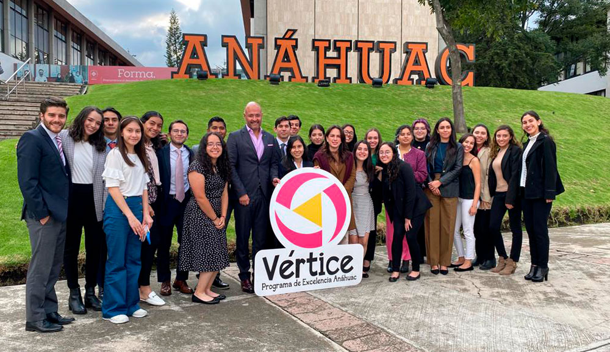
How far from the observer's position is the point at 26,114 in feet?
53.4

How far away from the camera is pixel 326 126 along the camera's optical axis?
14.8 m

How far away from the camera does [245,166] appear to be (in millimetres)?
5312

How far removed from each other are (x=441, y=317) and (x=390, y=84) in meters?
18.8

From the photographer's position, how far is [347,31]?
3322cm

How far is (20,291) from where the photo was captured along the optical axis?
5.25 m

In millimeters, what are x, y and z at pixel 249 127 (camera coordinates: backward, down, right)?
(-5402, -553, -633)

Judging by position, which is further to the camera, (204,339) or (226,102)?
(226,102)

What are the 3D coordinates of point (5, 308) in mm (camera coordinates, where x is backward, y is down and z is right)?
(-4645, 1296, -2916)

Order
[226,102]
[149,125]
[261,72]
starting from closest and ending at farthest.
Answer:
[149,125] → [226,102] → [261,72]

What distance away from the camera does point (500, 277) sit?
590 cm

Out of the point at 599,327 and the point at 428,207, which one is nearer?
the point at 599,327

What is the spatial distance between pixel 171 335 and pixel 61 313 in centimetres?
134

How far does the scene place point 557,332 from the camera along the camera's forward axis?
4.06 m

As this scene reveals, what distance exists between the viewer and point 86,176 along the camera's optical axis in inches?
175

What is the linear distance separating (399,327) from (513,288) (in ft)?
6.54

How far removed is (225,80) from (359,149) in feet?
51.9

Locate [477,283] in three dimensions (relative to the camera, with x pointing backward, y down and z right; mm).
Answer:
(-5586, 1265, 2020)

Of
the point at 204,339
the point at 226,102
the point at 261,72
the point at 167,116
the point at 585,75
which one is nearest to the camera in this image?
the point at 204,339

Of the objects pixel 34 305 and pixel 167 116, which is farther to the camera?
pixel 167 116

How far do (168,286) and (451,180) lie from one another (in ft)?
11.9

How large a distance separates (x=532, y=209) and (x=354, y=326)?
2959mm

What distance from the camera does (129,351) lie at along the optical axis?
3615mm
